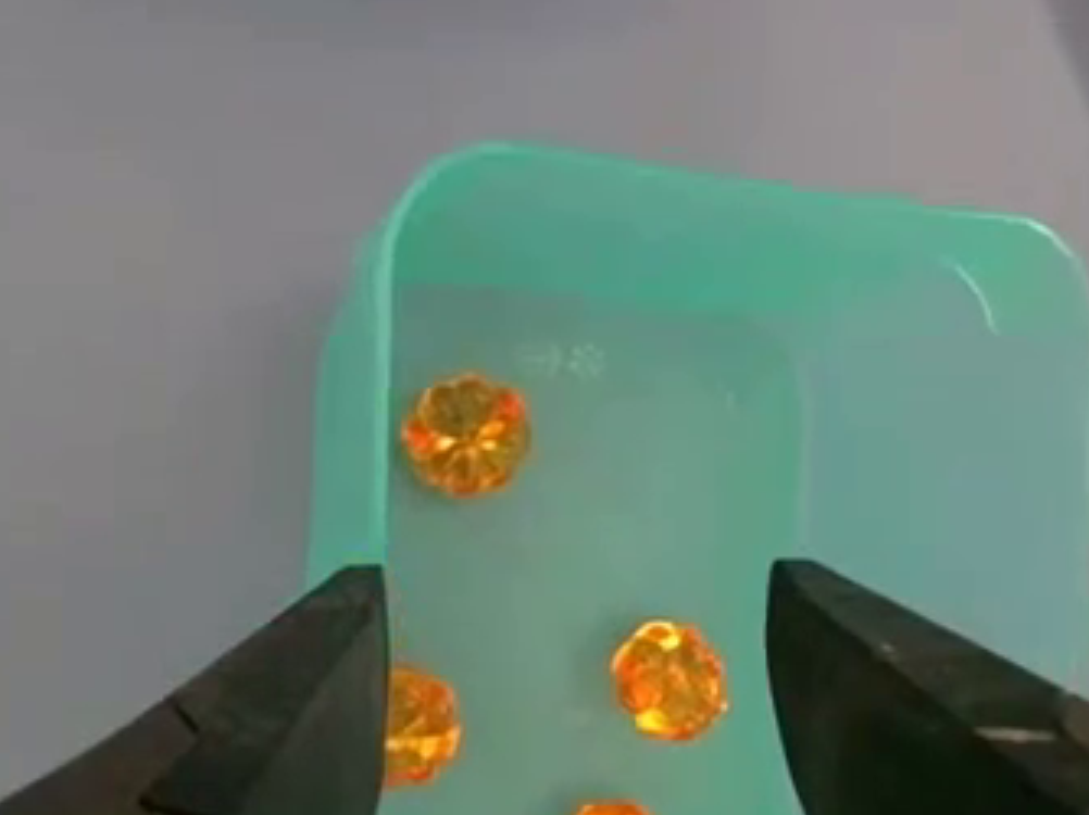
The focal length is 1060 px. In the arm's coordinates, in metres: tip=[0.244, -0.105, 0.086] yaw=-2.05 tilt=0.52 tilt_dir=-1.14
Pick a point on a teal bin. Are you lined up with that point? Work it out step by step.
Teal bin: pixel (1002, 454)
Going straight down, the gripper lands at: (371, 571)
Gap right in the picture ≈ 0.103 m
Gap up in the picture ≈ 0.021 m
Picture right, in the arm's axes = (cos(yaw), sin(yaw)) = (cos(-2.05), sin(-2.05)) = (-0.461, -0.887)
Picture up, in the arm's axes = (-sin(yaw), cos(yaw)) = (0.887, -0.461)
Move = gap right × picture right + gap up × picture up = 0.103 × (-0.461, -0.887) + 0.021 × (0.887, -0.461) = (-0.029, -0.101) m
Target = tip + move = (0.244, -0.105) + (-0.029, -0.101) = (0.215, -0.206) m
Distance to move = √((-0.029)² + (-0.101)²) = 0.105 m
Lined up (within 0.02 m)? 0.105 ≥ 0.02, so no
